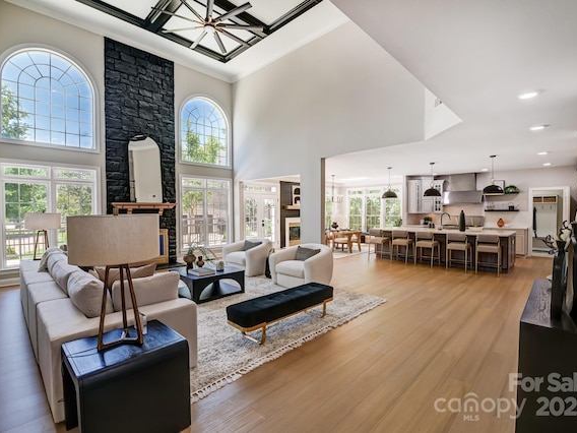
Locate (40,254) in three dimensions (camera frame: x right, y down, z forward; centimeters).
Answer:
(-500, 77, 586)

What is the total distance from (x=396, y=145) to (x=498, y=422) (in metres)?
4.71

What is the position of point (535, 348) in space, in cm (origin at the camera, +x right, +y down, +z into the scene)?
(134, 71, 158)

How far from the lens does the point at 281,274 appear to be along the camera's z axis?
5.04 metres

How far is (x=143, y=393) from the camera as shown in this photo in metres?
1.68

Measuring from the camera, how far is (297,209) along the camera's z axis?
34.7 ft

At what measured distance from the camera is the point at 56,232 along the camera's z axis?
602 centimetres

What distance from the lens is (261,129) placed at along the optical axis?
824 cm

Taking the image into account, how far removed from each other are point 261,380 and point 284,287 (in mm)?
2698

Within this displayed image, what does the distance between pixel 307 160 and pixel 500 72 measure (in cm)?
465

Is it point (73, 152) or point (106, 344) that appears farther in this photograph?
point (73, 152)

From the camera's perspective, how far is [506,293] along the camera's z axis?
4761 mm

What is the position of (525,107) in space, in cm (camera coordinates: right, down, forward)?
(288, -133, 353)

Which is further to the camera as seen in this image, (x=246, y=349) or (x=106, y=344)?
(x=246, y=349)

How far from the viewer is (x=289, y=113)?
7511mm

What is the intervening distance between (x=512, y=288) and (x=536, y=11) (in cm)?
472

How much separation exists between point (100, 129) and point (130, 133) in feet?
2.11

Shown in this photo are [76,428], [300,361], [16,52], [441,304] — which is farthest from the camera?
[16,52]

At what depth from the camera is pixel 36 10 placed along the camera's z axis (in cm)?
579

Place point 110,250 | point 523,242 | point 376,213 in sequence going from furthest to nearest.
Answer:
point 376,213 → point 523,242 → point 110,250

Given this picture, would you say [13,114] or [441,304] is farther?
[13,114]

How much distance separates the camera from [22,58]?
18.8 feet

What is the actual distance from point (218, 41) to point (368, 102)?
3.23 m
